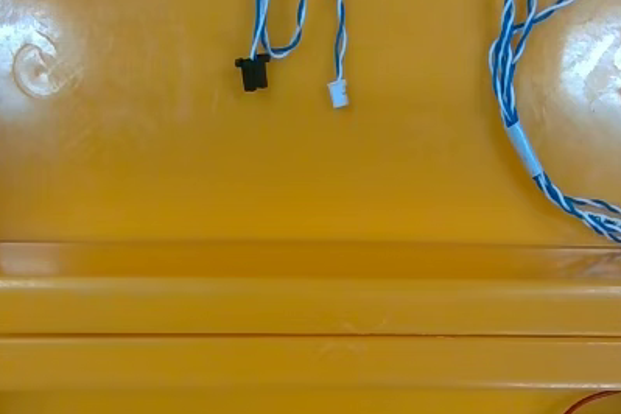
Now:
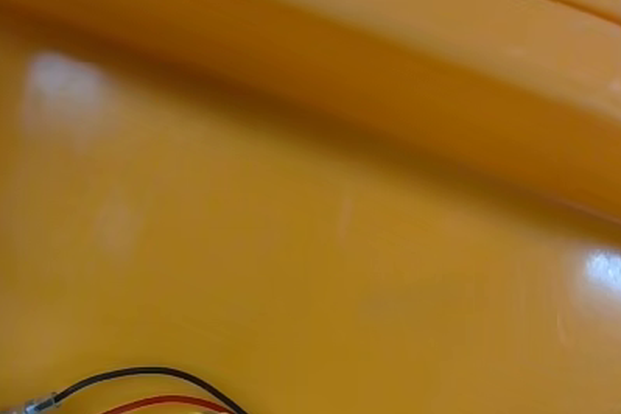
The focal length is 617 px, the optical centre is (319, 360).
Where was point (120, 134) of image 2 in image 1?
[76, 413]
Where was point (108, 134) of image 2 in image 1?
out of view
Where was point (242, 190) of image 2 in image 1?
out of view
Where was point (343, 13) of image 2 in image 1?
[181, 393]
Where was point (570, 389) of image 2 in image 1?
out of view
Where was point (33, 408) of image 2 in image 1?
out of view
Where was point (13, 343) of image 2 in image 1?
out of view
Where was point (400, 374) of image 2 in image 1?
out of view
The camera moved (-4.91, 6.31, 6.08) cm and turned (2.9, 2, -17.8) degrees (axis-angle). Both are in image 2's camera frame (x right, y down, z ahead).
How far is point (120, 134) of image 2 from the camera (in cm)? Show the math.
In image 1: (76, 413)
Lens distortion: small
Without the rotation = (76, 413) rotated by (-2.9, -2, 17.8) degrees = (41, 363)
Shift in y = 363 - 134 = 229 px
Pixels from centre = 363 - 360 = 3 px
Depth = (focal length * move down - pixels from centre * move ahead) / shift = (617 * 6.31 - 3 * 6.08) / 229 = (3893.27 - 18.24) / 229 = 3875.03 / 229 = 16.9 cm
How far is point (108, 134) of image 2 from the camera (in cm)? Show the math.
In image 1: out of view, so can't triangulate
Depth by eye ~ 16.8 cm
